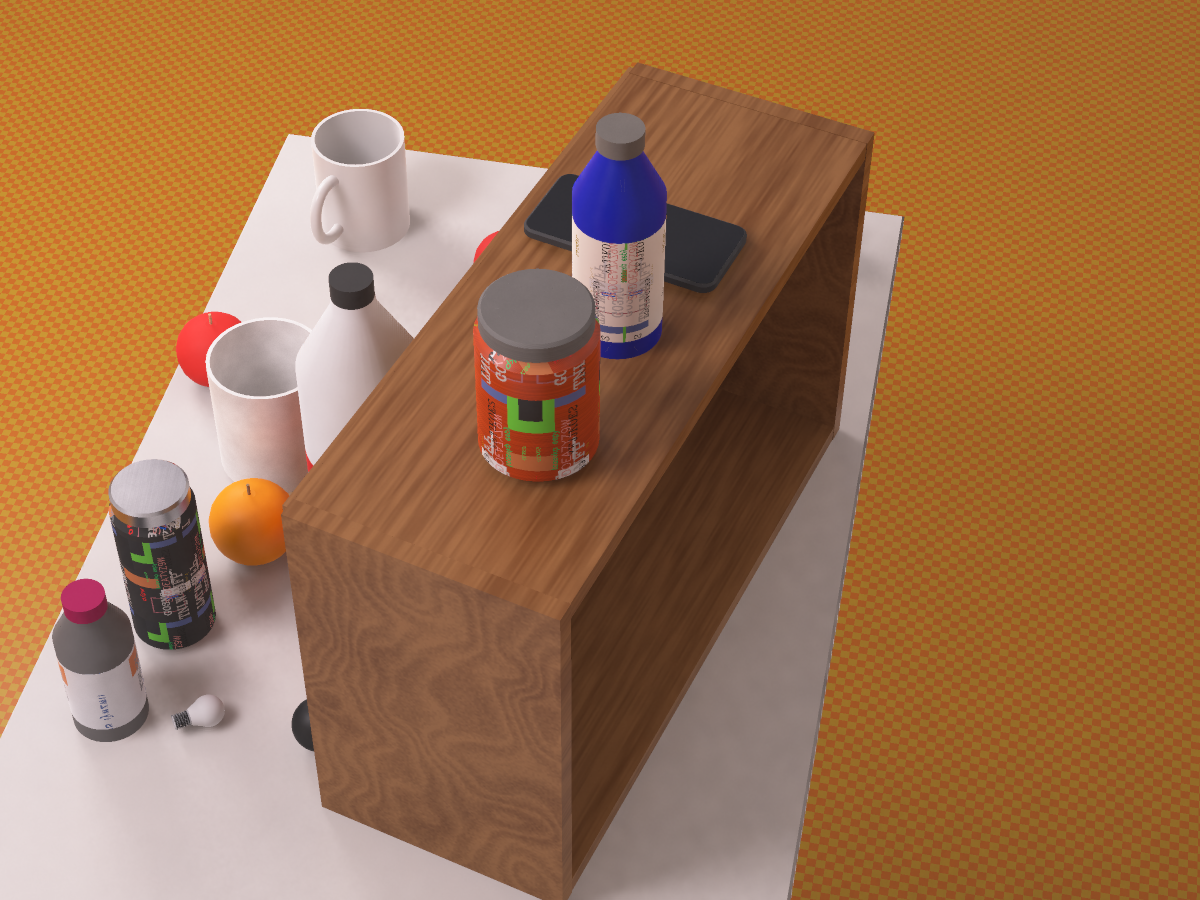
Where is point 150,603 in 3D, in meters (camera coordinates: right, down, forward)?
(-0.326, 0.111, 1.644)

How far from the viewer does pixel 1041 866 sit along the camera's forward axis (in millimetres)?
2284

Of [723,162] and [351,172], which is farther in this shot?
[351,172]

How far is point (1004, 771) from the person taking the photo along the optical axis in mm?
2364

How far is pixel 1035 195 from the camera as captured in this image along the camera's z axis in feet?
9.888

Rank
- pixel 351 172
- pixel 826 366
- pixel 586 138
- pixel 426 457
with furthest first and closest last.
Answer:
pixel 351 172 > pixel 826 366 > pixel 586 138 > pixel 426 457

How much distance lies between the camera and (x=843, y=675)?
2.451 m

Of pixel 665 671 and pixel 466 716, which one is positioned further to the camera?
pixel 665 671

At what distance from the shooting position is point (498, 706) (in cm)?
140.5

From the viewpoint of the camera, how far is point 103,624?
1.561 metres

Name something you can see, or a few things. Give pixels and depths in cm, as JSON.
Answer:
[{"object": "bottle", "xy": [99, 664], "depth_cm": 156.7}]

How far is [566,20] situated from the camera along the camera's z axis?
328.0cm

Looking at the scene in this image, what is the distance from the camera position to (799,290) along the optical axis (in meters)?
1.749

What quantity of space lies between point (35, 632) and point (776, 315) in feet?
3.541

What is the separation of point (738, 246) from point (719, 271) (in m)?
0.030

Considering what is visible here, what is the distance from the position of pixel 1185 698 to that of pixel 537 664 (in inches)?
50.15

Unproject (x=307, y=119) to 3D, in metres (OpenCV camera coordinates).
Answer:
(-0.402, -0.454, 3.116)

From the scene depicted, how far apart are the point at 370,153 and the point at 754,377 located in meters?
0.429
